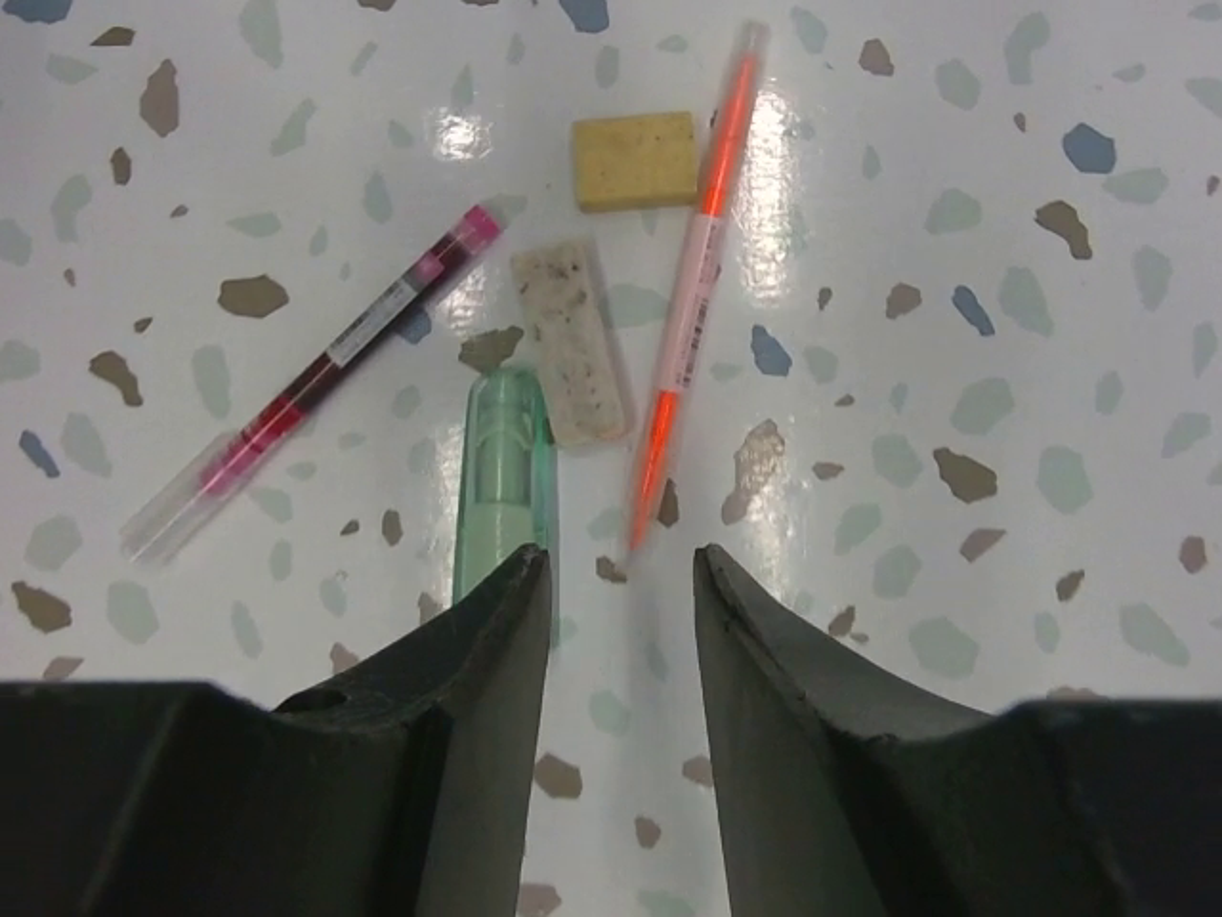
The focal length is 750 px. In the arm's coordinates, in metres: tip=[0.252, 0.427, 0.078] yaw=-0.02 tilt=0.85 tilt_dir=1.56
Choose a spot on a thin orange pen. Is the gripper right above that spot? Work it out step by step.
Thin orange pen: at (707, 230)
Where the gripper would land: (625, 525)
Gap right in the image ≈ 0.022 m
Gap up in the image ≈ 0.081 m
Image right, in the arm's axes = (cos(yaw), sin(yaw)) = (cos(-0.02), sin(-0.02)) = (1.000, -0.020)
Image up, in the arm's axes = (-sin(yaw), cos(yaw)) = (0.020, 1.000)
Move = gap right × image right + gap up × image up = 0.022 × (1.000, -0.020) + 0.081 × (0.020, 1.000) = (0.024, 0.081) m
New position = tip + move = (0.252, 0.427) + (0.024, 0.081) = (0.276, 0.508) m
Distance to move = √(0.024² + 0.081²) = 0.084 m
Lined up (within 0.02 m)? 0.084 ≥ 0.02, so no
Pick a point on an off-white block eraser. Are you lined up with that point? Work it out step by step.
Off-white block eraser: at (554, 281)
Where the gripper would land: (625, 525)
Gap right in the image ≈ -0.018 m
Gap up in the image ≈ 0.067 m
Image right, in the arm's axes = (cos(yaw), sin(yaw)) = (cos(-0.02), sin(-0.02)) = (1.000, -0.020)
Image up, in the arm's axes = (-sin(yaw), cos(yaw)) = (0.020, 1.000)
Move = gap right × image right + gap up × image up = -0.018 × (1.000, -0.020) + 0.067 × (0.020, 1.000) = (-0.017, 0.067) m
New position = tip + move = (0.252, 0.427) + (-0.017, 0.067) = (0.235, 0.494) m
Distance to move = √((-0.017)² + 0.067²) = 0.069 m
Lined up (within 0.02 m)? 0.069 ≥ 0.02, so no
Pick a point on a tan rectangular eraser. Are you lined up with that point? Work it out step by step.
Tan rectangular eraser: at (634, 163)
Where the gripper would land: (625, 525)
Gap right in the image ≈ 0.003 m
Gap up in the image ≈ 0.097 m
Image right, in the arm's axes = (cos(yaw), sin(yaw)) = (cos(-0.02), sin(-0.02)) = (1.000, -0.020)
Image up, in the arm's axes = (-sin(yaw), cos(yaw)) = (0.020, 1.000)
Move = gap right × image right + gap up × image up = 0.003 × (1.000, -0.020) + 0.097 × (0.020, 1.000) = (0.005, 0.097) m
New position = tip + move = (0.252, 0.427) + (0.005, 0.097) = (0.257, 0.524) m
Distance to move = √(0.005² + 0.097²) = 0.097 m
Lined up (within 0.02 m)? 0.097 ≥ 0.02, so no
